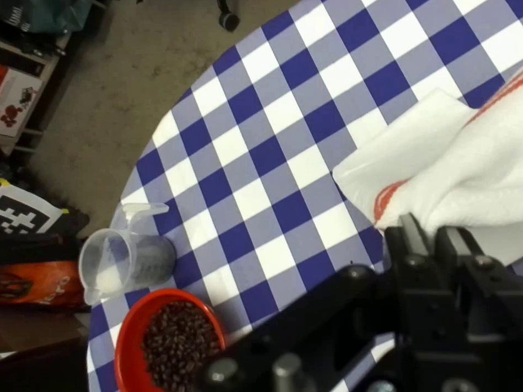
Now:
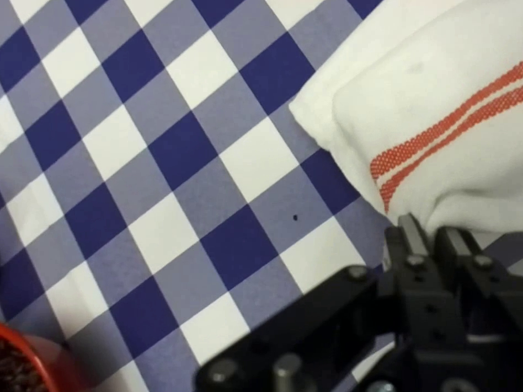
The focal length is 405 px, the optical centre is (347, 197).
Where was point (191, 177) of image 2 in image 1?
[295, 227]
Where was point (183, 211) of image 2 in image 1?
[289, 245]
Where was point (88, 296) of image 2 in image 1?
[228, 284]
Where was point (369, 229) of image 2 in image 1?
hidden
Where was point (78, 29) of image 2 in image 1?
[236, 125]
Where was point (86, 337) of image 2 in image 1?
[224, 307]
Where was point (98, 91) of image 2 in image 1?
[245, 165]
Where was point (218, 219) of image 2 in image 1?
[308, 253]
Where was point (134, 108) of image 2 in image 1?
[266, 180]
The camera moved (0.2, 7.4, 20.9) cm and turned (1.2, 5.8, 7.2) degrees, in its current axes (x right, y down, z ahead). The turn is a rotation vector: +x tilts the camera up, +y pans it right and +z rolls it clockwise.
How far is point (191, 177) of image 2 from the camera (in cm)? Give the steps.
In image 1: (295, 227)
Lens distortion: small
Without the rotation = (295, 227) rotated by (-1.2, -5.8, -7.2) degrees = (257, 245)
Disparity in y = 245 - 177 = 68 px
Pixels from centre = 245 - 197 = 48 px
Depth = (focal length * move down - pixels from centre * move ahead) / disparity = (405 * 7.4 - 48 * 20.9) / 68 = (2997 - 1003.2) / 68 = 1993.8 / 68 = 29.3 cm
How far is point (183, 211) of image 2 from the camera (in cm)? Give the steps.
In image 1: (289, 245)
Lens distortion: small
Without the rotation = (289, 245) rotated by (-1.2, -5.8, -7.2) degrees = (253, 264)
Disparity in x = 253 - 183 = 70 px
Pixels from centre = 253 - 347 = -94 px
Depth = (focal length * move right - pixels from centre * move ahead) / disparity = (405 * 0.2 - (-94) * 20.9) / 70 = (81 - (-1964.6)) / 70 = 2045.6 / 70 = 29.2 cm
